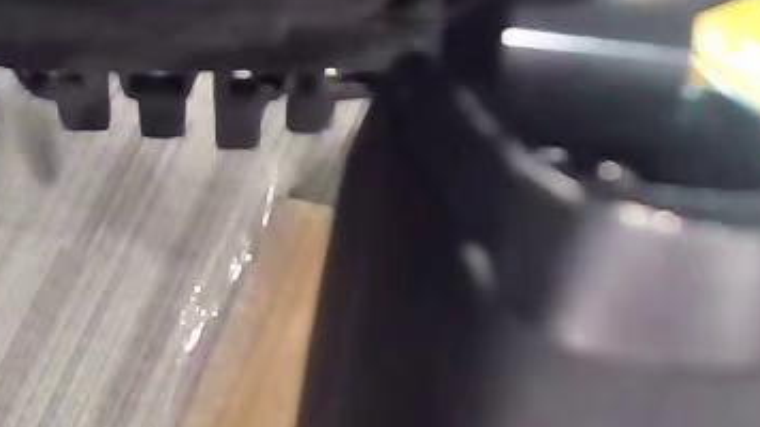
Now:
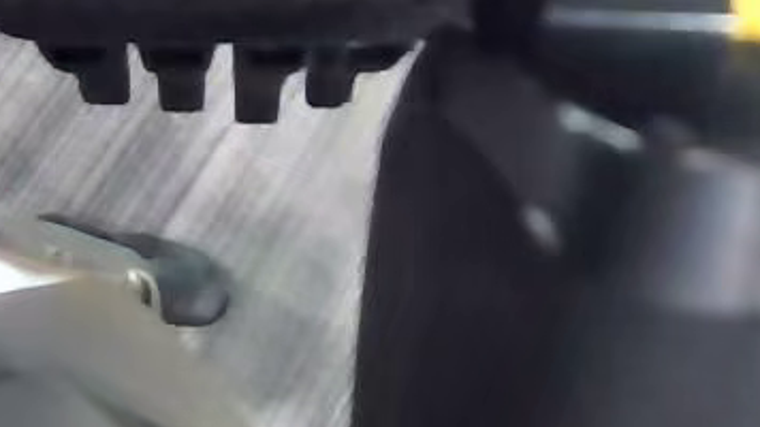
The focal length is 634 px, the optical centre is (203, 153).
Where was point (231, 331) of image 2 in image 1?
out of view
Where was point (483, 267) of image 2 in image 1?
on the gripper
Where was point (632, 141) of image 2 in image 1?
on the gripper
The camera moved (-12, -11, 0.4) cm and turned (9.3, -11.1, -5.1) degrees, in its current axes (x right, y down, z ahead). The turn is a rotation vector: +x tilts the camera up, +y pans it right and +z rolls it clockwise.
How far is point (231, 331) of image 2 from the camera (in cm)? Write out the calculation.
In image 1: out of view, so can't triangulate
Depth by eye: about 61.5 cm
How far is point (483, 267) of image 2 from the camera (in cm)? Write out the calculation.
In image 1: it moves with the camera, so can't triangulate
Depth by eye: about 4.7 cm
